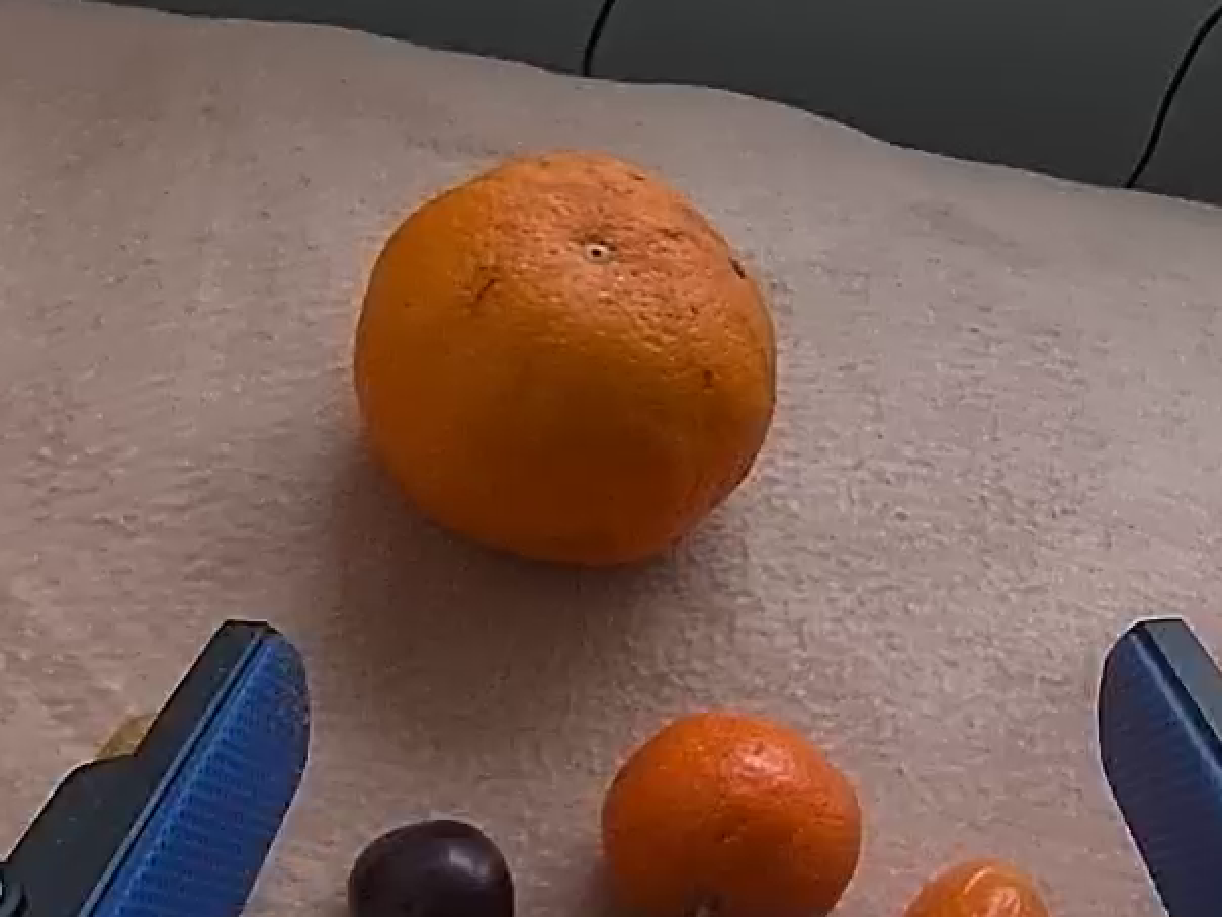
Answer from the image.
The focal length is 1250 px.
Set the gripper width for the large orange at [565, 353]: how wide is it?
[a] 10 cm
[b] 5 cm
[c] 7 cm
[c]
